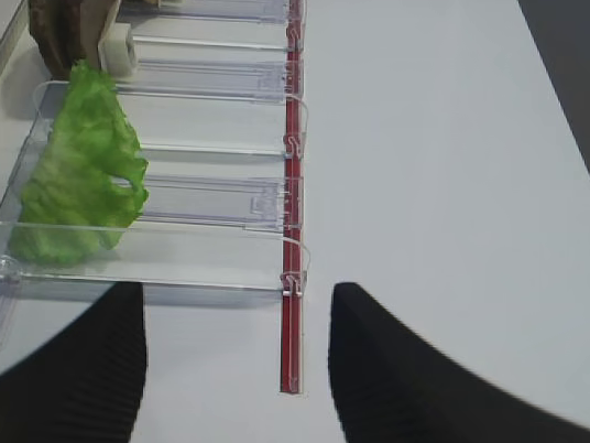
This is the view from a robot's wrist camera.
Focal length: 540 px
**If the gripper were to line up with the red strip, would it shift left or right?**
The red strip is positioned to the gripper's right.

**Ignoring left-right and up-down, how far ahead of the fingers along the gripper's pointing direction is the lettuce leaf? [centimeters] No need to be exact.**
Measured along the approach axis, the fingertips are short of the lettuce leaf by 17 cm.

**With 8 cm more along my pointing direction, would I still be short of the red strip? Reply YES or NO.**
YES

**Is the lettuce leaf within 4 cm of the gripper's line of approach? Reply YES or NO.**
NO

